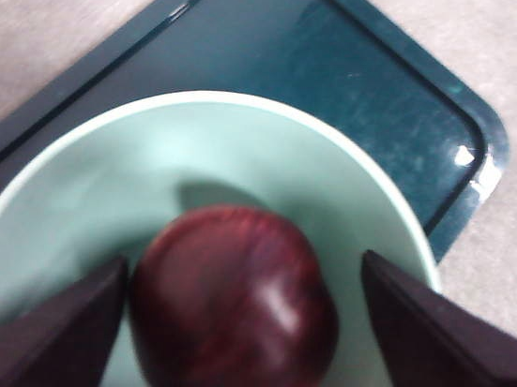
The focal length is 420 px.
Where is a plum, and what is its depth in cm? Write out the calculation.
Position in the image: (235, 304)
Endpoints: (130, 296), (329, 296)
Size in the image = 329 - 130 = 199 px
Actual size ≈ 5.2 cm
Distance from the camera = focal length * actual size / size in the image = 420 * 5.2 / 199 = 11.0 cm
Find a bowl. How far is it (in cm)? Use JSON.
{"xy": [81, 191], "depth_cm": 13.1}
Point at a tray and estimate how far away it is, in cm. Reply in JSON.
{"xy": [333, 41], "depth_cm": 19.9}
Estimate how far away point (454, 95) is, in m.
0.195
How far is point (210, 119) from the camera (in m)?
0.135
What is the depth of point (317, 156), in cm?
13.2
